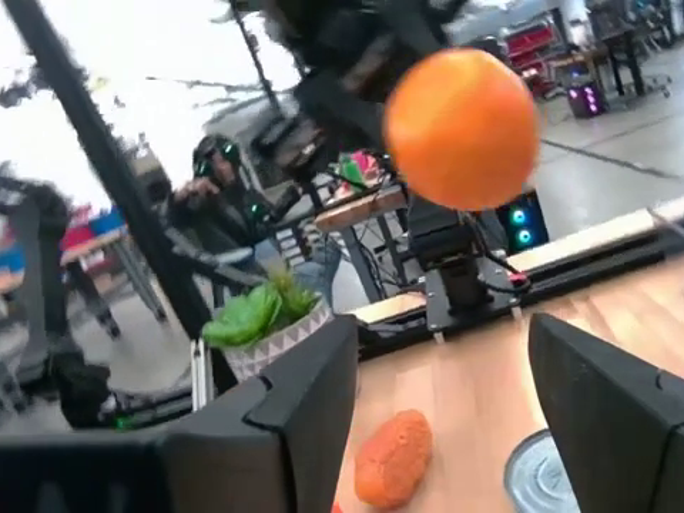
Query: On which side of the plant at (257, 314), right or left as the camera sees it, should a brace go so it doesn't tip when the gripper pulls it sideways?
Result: right
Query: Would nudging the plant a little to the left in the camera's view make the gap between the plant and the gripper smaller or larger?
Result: larger
